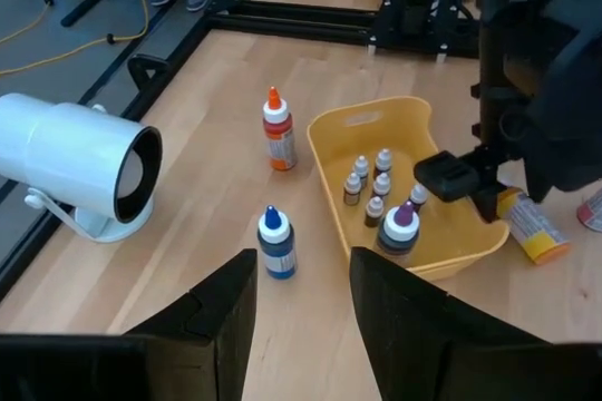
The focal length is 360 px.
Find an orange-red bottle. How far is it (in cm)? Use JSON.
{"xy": [278, 131], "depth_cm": 42.0}
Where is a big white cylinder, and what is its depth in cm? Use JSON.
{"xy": [70, 150], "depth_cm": 33.7}
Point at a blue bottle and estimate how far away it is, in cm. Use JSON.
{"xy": [277, 242], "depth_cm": 32.6}
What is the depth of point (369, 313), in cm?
8.4
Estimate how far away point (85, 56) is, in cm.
233.1
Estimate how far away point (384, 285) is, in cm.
8.1
